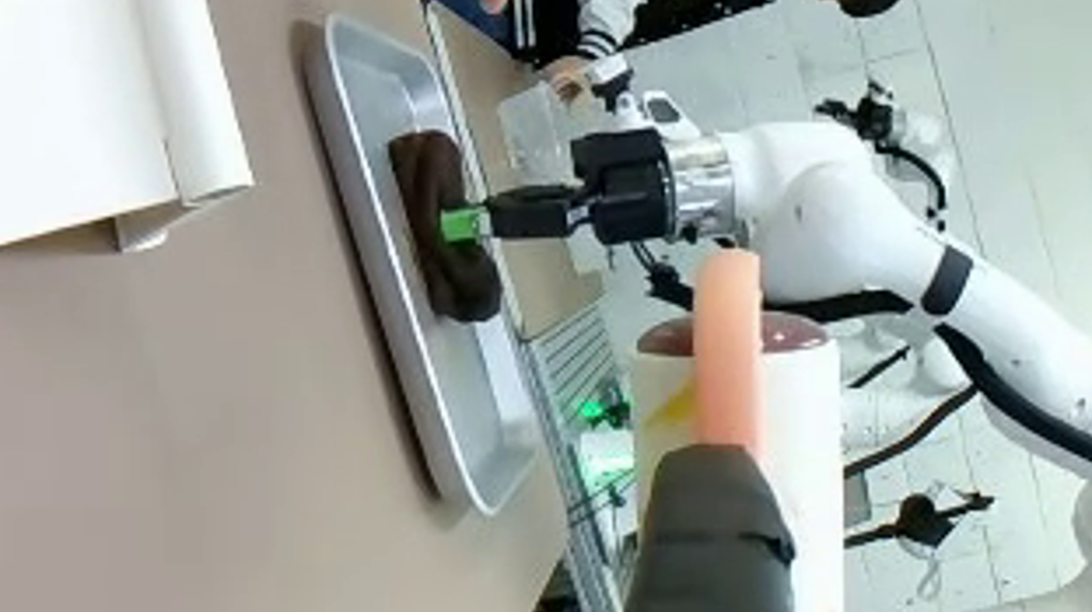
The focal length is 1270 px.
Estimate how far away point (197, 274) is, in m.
0.569
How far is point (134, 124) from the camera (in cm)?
40.8
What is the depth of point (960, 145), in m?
3.752
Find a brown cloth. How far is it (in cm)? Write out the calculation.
Location: (428, 166)
Endpoints: (418, 136), (473, 320)
Size in pixels = √((473 - 418)² + (320 - 136)²) = 192 px
Real size ≈ 15.1 cm
Depth = focal length · real size / size in pixels = 1270 · 15.1 / 192 = 99.9 cm
